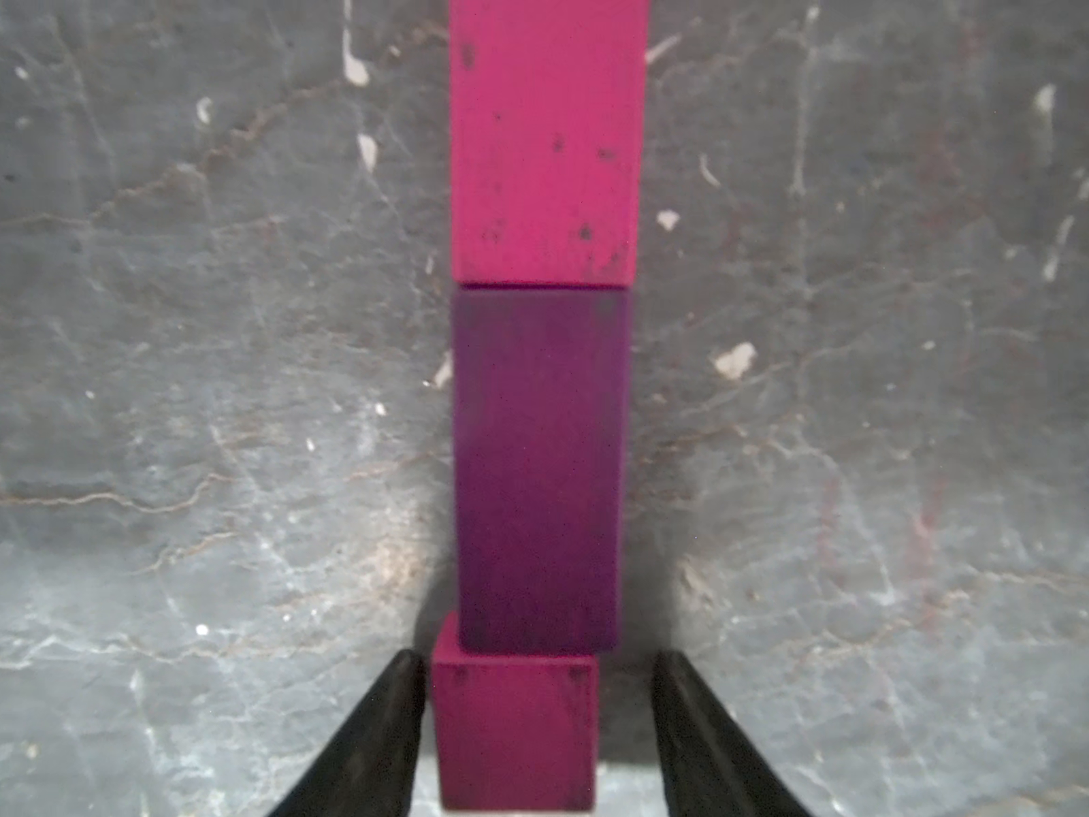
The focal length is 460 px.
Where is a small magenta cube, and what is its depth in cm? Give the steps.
Pixel: (514, 737)
Opposite edges: (434, 712), (598, 712)
Span in pixels = 598 - 434 = 164 px
Physical span ≈ 3.0 cm
Depth = focal length · physical span / span in pixels = 460 · 3.0 / 164 = 8.4 cm
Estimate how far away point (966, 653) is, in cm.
9.5
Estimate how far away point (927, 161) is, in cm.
7.9
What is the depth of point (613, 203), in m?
0.068
